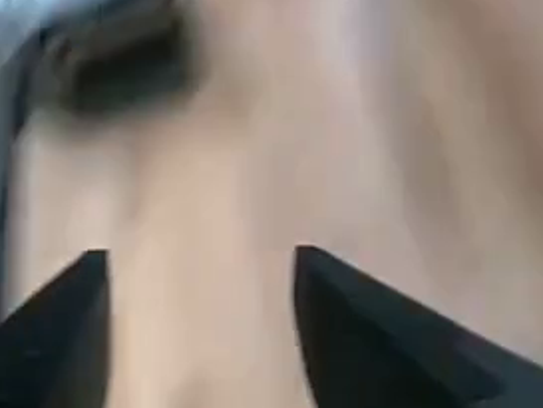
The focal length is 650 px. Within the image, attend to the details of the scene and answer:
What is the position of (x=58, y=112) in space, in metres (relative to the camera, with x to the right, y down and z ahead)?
(-0.197, -0.085, 0.572)

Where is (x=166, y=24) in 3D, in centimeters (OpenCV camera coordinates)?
(-9.4, -16.0, 56.3)

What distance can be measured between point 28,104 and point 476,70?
0.392 metres

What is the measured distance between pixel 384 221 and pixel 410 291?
4.7 centimetres

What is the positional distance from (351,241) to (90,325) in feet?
1.168

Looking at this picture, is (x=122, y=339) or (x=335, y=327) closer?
(x=335, y=327)

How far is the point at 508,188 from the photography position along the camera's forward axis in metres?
0.407

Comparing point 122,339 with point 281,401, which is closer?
point 281,401

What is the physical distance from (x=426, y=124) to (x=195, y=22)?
0.227 metres

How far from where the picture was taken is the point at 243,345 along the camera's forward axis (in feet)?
1.379

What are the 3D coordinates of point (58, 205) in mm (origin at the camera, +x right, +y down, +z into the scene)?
(-180, 2, 527)

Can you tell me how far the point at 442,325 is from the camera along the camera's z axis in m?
0.083

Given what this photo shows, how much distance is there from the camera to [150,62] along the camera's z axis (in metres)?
0.556

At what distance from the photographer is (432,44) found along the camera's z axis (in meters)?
0.466

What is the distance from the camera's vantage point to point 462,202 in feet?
1.356

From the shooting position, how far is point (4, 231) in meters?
0.537

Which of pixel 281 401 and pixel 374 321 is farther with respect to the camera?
pixel 281 401

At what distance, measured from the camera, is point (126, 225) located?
0.493 metres

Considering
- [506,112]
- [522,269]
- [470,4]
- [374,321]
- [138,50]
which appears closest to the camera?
[374,321]

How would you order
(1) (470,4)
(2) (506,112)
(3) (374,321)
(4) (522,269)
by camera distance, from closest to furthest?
(3) (374,321), (4) (522,269), (2) (506,112), (1) (470,4)

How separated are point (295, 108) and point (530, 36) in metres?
0.156

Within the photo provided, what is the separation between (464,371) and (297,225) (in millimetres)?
373

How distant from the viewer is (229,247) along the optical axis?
17.88 inches
